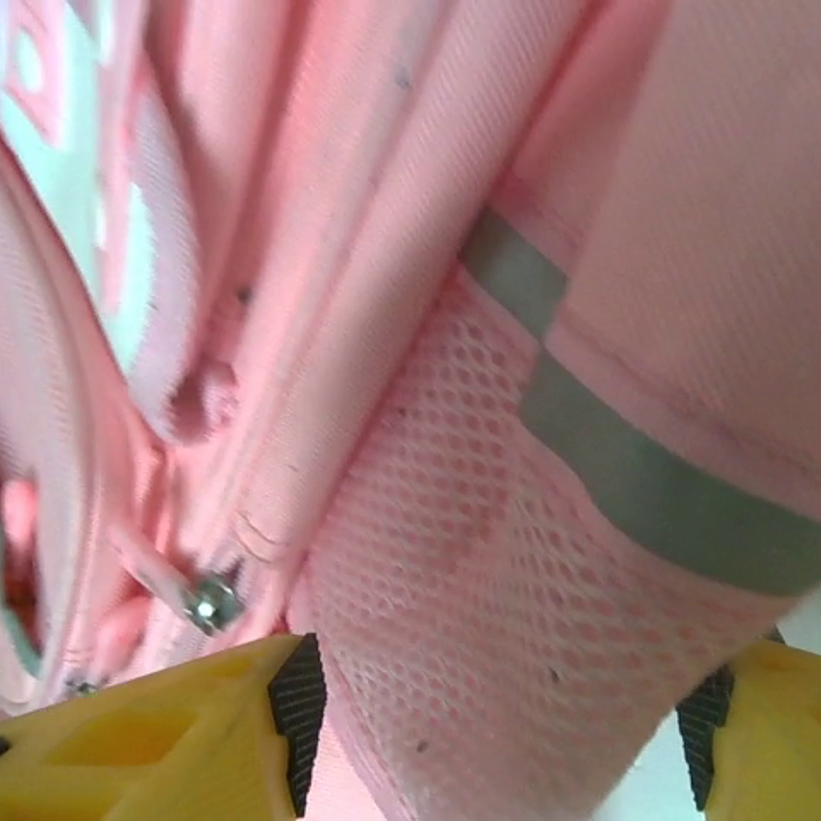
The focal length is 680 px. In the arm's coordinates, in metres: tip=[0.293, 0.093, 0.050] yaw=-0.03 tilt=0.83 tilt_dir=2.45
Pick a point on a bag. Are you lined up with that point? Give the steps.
Bag: pixel (406, 329)
Spot straight below the gripper: (498, 667)
Error right in the picture ≈ -0.013 m
Error up in the picture ≈ 0.048 m
Picture right, in the arm's axes = (cos(yaw), sin(yaw)) = (cos(-0.03), sin(-0.03)) = (1.000, -0.030)
Picture up, in the arm's axes = (-sin(yaw), cos(yaw)) = (0.030, 1.000)
Move = error right × picture right + error up × picture up = -0.013 × (1.000, -0.030) + 0.048 × (0.030, 1.000) = (-0.012, 0.048) m
Target = tip + move = (0.293, 0.093) + (-0.012, 0.048) = (0.281, 0.141) m
Length of the move = √((-0.012)² + 0.048²) = 0.049 m
Lined up (within 0.02 m)? 0.049 ≥ 0.02, so no
